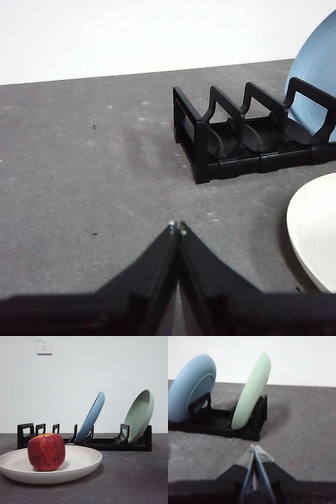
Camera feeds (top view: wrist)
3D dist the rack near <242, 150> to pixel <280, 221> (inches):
4.3
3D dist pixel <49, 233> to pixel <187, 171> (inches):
6.7
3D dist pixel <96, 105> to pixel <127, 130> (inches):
5.1
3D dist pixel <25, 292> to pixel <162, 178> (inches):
7.3
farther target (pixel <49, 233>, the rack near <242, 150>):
rack near <242, 150>
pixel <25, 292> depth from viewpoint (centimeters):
25.1
